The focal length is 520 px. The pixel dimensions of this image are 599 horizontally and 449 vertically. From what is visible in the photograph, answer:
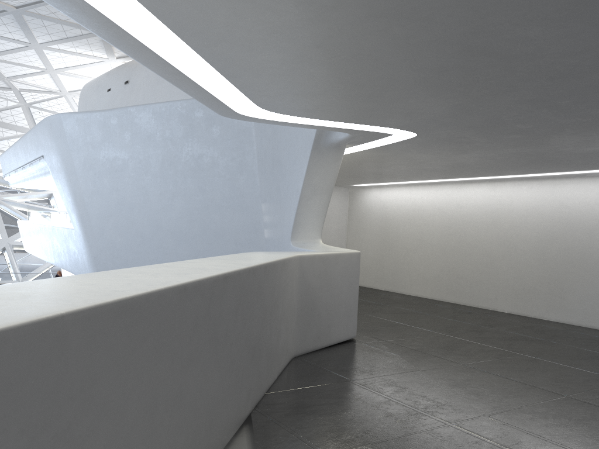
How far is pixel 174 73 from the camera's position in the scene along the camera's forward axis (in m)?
5.71

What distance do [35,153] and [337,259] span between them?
1816 centimetres

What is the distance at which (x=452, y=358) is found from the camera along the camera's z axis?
899 cm

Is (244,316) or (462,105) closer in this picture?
(244,316)

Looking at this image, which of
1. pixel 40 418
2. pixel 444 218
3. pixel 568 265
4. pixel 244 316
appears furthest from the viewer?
pixel 444 218

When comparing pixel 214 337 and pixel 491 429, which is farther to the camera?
pixel 491 429

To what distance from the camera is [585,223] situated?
1322 cm

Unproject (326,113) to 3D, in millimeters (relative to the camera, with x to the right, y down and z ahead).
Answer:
(396, -1621, 7545)

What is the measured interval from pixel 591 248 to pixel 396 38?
10.9 m

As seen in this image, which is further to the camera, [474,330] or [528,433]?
[474,330]

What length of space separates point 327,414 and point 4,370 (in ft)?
14.7

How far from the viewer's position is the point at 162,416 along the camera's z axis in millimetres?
3445

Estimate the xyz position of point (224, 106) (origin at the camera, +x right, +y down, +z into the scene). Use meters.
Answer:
(-1.03, -1.63, 7.12)

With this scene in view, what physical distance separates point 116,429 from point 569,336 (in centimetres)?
1140

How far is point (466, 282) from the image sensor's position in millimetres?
16077

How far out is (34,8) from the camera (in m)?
30.8

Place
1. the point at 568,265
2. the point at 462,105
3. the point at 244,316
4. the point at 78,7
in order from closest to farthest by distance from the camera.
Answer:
the point at 78,7 → the point at 244,316 → the point at 462,105 → the point at 568,265

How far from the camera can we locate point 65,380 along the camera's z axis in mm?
2362

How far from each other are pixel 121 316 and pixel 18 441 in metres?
0.86

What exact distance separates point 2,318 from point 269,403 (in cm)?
450

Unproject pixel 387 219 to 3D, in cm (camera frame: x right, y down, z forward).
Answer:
(323, -18, 1902)

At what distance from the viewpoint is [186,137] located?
51.0ft

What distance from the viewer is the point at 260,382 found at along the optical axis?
6.23 m
